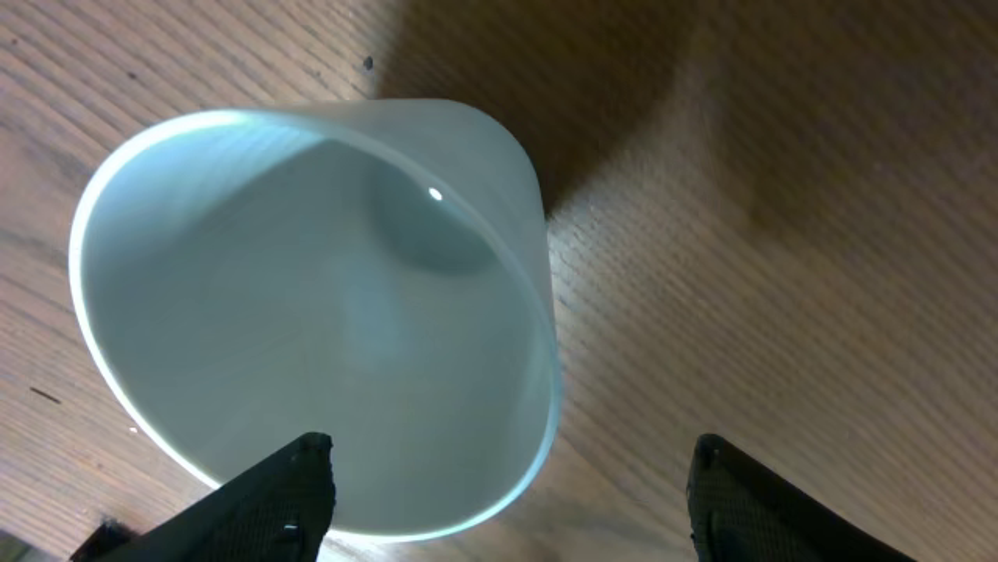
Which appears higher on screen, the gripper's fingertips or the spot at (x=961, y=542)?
the gripper's fingertips

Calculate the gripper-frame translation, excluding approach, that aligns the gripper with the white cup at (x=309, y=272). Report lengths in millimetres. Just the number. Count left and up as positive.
[+48, +18]

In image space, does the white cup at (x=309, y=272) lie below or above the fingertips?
above

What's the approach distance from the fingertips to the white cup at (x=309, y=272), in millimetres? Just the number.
46

